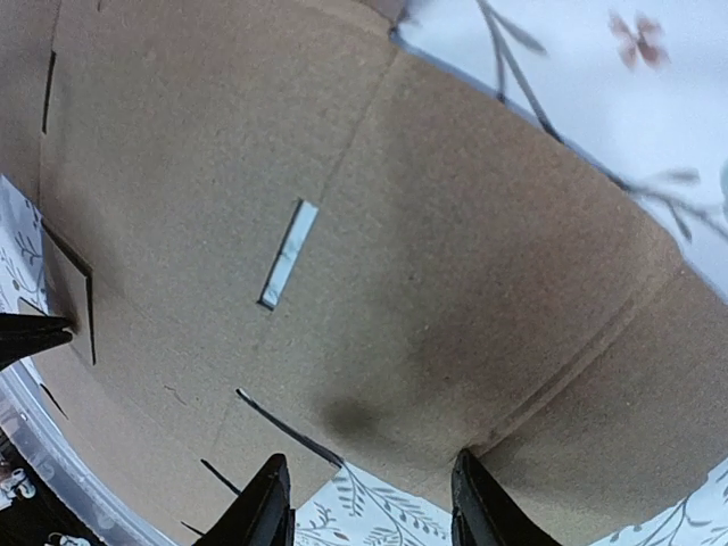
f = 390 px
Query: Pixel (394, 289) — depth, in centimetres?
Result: 8.0 cm.
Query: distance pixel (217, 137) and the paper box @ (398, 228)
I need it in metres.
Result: 0.045 m.
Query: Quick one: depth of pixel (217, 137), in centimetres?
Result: 7.9 cm.
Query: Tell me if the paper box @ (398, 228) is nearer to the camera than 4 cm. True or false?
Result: False.
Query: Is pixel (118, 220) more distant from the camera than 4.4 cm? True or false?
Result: True.
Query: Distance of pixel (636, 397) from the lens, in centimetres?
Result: 7.1 cm.
